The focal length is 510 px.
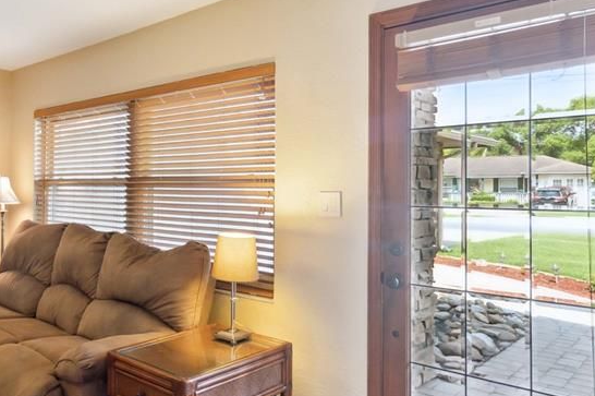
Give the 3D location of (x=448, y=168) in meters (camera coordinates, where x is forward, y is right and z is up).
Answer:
(2.32, 0.62, 0.12)

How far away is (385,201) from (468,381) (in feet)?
2.71

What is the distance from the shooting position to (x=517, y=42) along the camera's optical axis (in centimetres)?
212

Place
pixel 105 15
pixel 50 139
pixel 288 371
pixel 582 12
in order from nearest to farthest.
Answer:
pixel 582 12, pixel 288 371, pixel 105 15, pixel 50 139

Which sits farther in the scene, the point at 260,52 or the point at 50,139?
the point at 50,139

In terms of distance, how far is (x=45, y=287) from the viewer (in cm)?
331

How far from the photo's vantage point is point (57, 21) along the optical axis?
320 cm

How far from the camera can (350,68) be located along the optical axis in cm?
252

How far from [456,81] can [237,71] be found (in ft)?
3.95

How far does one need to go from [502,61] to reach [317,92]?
0.83 metres

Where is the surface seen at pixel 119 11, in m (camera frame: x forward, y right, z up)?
(3.08, -1.13, 1.18)

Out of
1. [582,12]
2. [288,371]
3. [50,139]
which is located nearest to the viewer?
[582,12]

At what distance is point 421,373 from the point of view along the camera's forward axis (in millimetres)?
2361

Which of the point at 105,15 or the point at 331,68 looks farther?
the point at 105,15

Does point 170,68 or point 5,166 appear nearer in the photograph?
point 170,68

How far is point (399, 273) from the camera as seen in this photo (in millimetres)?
2382

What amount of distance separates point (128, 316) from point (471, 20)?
2184 millimetres

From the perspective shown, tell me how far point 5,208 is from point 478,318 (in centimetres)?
415

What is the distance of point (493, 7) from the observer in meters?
2.20

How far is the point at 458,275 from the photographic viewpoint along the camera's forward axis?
231cm

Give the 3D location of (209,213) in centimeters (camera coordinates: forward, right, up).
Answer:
(310, -56, -9)

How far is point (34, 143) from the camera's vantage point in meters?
4.29

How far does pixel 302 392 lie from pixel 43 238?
2.18 meters
